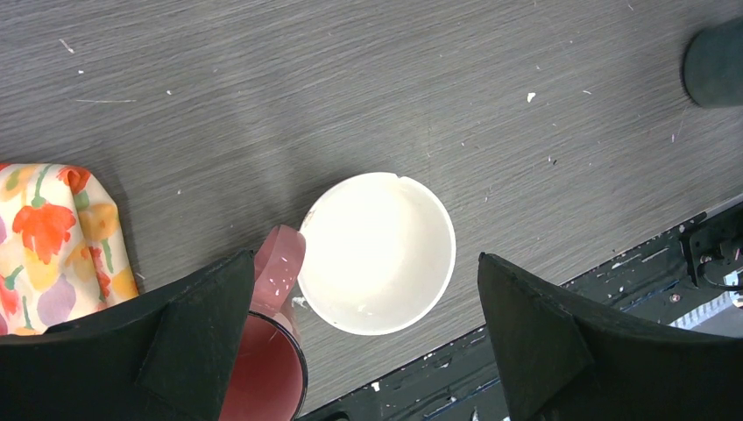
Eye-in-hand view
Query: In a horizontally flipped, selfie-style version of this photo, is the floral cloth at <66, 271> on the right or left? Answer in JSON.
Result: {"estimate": "right"}
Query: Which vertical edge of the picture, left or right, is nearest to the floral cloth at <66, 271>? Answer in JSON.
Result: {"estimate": "left"}
